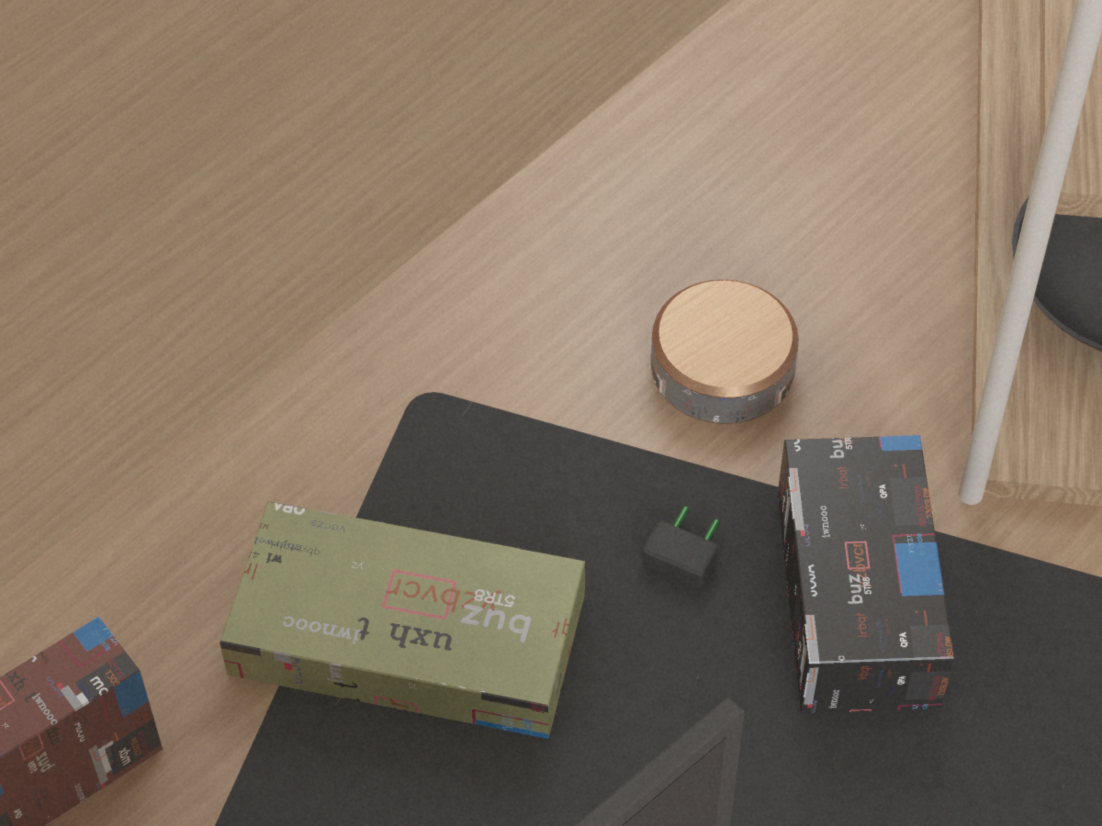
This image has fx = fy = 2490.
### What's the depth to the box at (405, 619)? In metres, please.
1.33

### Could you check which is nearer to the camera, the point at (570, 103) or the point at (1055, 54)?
point at (1055, 54)

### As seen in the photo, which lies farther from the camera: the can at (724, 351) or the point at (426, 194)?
point at (426, 194)

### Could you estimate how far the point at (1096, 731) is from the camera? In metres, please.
1.33

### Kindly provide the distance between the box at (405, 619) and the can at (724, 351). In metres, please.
0.25

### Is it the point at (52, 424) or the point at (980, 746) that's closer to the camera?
point at (980, 746)

